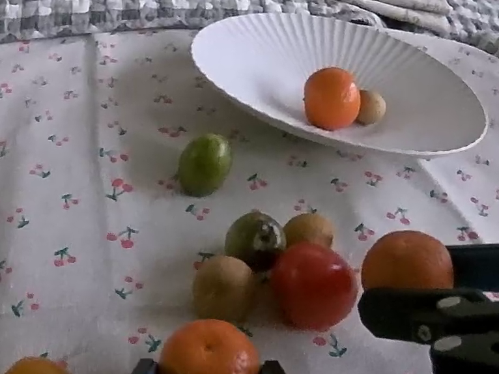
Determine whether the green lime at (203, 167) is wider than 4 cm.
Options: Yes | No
No
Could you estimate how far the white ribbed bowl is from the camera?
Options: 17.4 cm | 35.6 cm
35.6 cm
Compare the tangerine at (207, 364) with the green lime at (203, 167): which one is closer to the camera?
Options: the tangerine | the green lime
the tangerine
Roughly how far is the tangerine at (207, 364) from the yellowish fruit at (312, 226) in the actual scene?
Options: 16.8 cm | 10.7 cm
10.7 cm
